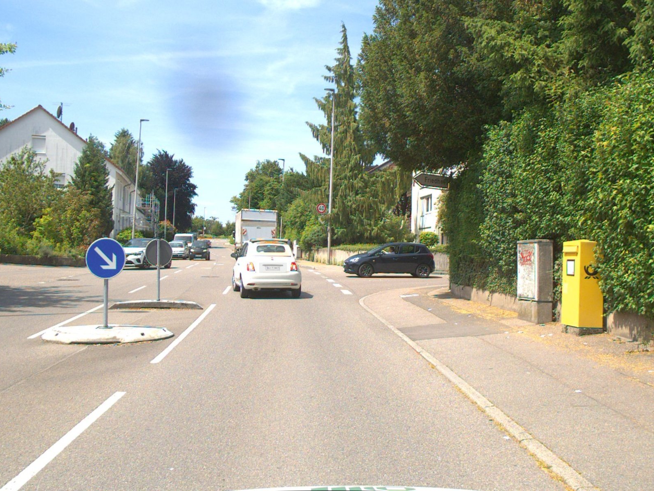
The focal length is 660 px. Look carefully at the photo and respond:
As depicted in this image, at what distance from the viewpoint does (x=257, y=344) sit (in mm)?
9644

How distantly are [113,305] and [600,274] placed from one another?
10.7 m

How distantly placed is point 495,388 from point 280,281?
10.9m

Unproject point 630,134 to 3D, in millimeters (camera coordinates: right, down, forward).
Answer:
(3884, -1359, 8434)

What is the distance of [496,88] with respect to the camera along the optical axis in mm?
12948

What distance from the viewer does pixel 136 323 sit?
12087 mm

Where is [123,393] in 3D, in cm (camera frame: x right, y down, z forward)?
(-204, 140, 662)

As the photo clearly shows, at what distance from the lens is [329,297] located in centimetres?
1818

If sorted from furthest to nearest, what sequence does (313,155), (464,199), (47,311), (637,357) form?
(313,155) > (464,199) > (47,311) > (637,357)

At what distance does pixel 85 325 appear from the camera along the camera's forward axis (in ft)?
38.3

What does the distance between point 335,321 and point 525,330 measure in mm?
3814

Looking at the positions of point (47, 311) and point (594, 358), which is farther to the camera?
point (47, 311)

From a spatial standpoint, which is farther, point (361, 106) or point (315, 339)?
point (361, 106)

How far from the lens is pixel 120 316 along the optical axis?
13.0 metres

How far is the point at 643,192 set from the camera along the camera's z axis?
27.0 ft

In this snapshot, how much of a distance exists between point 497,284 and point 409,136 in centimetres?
374

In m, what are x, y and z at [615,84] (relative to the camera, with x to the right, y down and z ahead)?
(4.21, -2.23, 9.60)

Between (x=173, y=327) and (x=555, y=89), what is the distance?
7.26 m

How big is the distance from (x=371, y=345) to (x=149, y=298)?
351 inches

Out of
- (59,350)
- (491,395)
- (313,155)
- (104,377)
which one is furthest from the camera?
(313,155)

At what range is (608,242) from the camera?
919 cm

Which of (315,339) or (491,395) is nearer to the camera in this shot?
(491,395)

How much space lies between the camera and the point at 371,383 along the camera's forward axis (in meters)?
7.15
